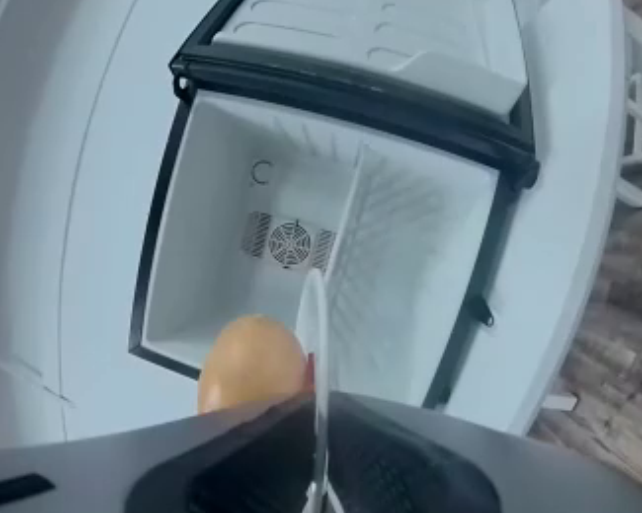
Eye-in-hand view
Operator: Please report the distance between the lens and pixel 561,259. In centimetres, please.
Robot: 25.2cm
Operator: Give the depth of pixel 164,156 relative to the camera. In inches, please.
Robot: 14.3in
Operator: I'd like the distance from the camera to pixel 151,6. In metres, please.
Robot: 0.951m
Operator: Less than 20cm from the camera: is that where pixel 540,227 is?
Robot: No
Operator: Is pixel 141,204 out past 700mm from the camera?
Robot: Yes
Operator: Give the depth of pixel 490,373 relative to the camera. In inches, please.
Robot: 12.5in
